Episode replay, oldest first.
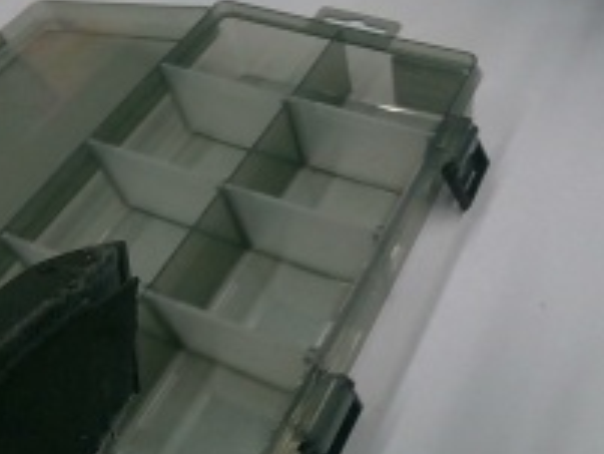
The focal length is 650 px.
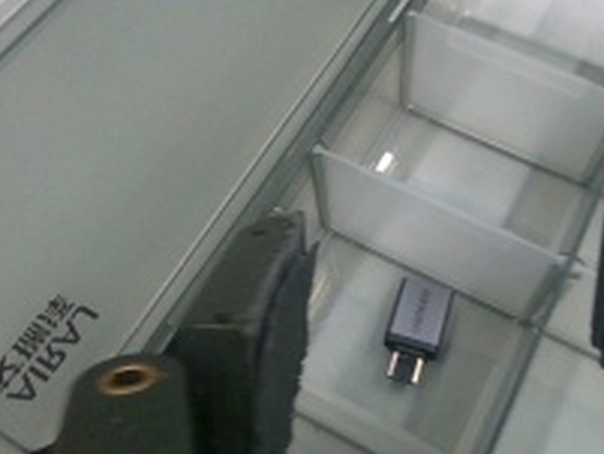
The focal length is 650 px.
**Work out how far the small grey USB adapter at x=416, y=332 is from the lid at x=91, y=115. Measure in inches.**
4.8 inches

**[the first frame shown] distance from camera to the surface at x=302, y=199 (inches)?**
11.3 inches

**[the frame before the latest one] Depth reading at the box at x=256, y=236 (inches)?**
10.3 inches

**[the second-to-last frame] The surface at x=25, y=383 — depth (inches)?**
2.6 inches

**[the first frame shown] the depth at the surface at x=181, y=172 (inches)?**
10.0 inches

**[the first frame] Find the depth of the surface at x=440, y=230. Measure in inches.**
10.5 inches

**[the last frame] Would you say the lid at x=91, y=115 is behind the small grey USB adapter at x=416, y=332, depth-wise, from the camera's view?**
Yes

